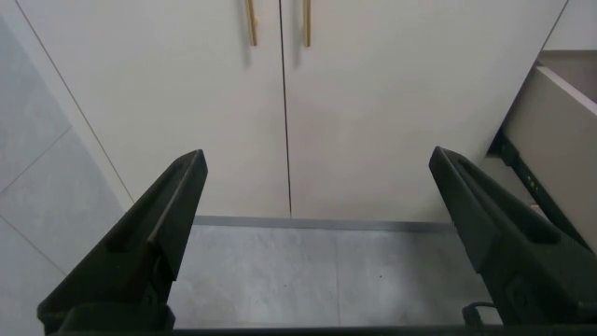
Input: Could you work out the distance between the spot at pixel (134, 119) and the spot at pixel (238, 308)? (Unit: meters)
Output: 0.512
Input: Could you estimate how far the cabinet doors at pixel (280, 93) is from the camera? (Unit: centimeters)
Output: 55.7
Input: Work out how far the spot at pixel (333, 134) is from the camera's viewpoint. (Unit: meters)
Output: 0.618
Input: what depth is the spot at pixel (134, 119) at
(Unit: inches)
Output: 23.9
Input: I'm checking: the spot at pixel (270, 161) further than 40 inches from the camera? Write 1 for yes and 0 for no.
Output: 0
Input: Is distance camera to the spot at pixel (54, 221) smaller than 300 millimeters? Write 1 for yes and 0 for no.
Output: 0
